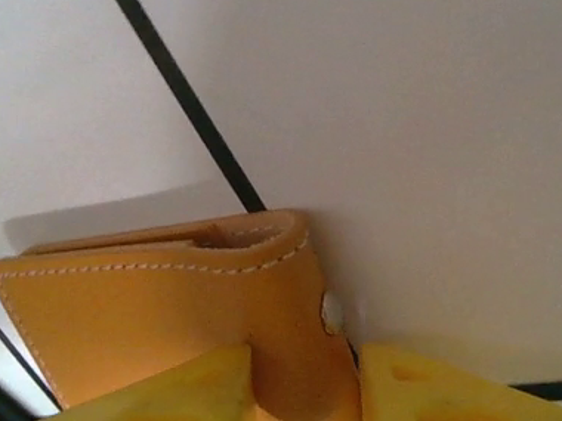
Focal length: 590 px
The spot at pixel column 92, row 24: less than 50 millimetres from camera?
(A) No
(B) Yes
=> (A) No
depth of the wallet located at column 169, row 310
(A) 148 millimetres
(B) 99 millimetres
=> (B) 99 millimetres
If I'm looking through this camera, how far away is the spot at pixel column 476, row 409?
(A) 206 millimetres
(B) 348 millimetres
(C) 121 millimetres
(D) 72 millimetres
=> (D) 72 millimetres
How far is the spot at pixel column 302, row 179 from me, looking through this camera?
(A) 162 millimetres
(B) 87 millimetres
=> (B) 87 millimetres
At what distance from the camera does the spot at pixel column 543, row 110 appear?
(A) 43 millimetres
(B) 157 millimetres
(C) 102 millimetres
(D) 66 millimetres
=> (D) 66 millimetres
how far apart the wallet located at column 169, row 310 and the spot at pixel column 543, row 110
(A) 94 millimetres
(B) 65 millimetres
=> (B) 65 millimetres
